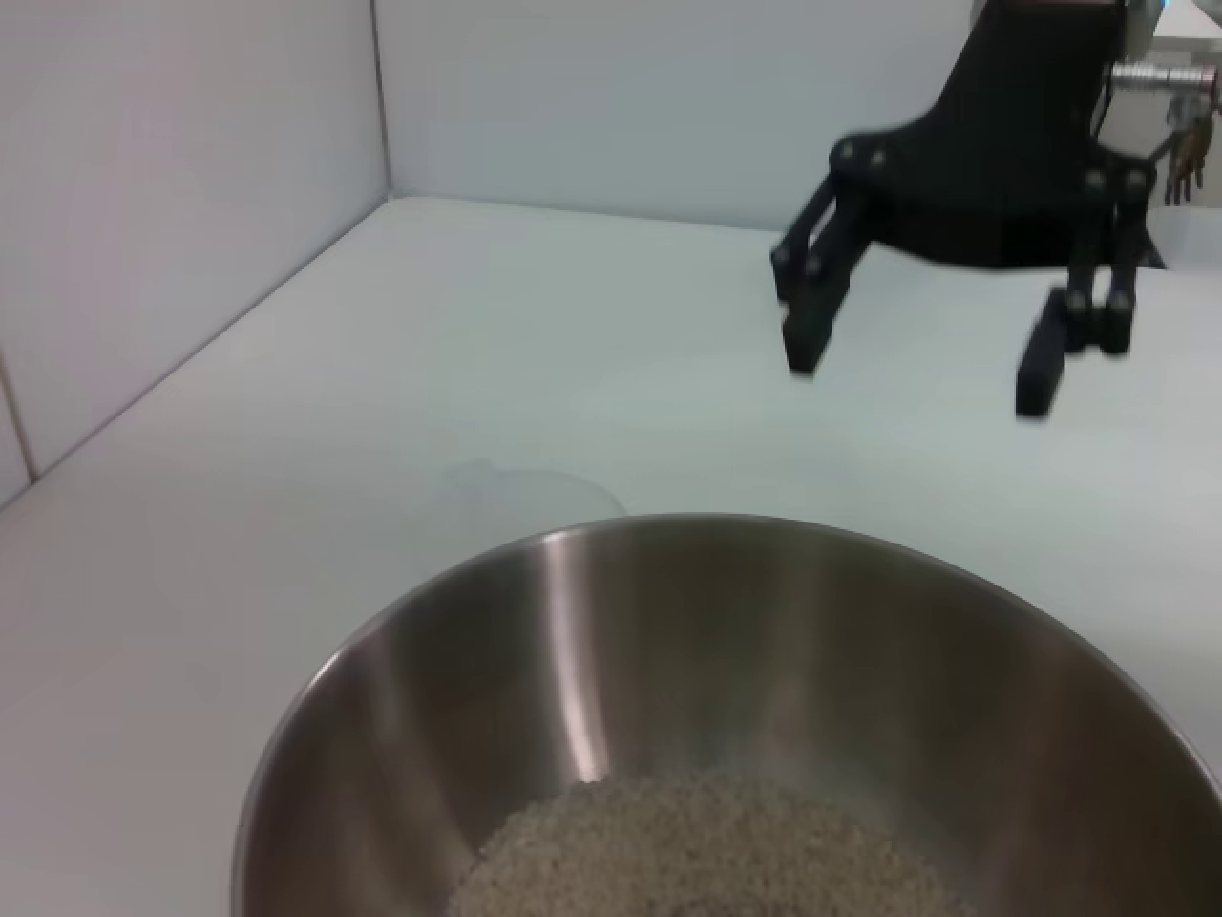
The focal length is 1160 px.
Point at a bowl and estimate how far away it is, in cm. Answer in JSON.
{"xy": [764, 633], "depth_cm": 36.6}
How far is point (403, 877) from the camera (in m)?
0.317
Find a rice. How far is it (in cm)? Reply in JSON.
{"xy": [707, 849], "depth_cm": 35.0}
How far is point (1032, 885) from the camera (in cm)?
31.5
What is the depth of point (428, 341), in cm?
64.8
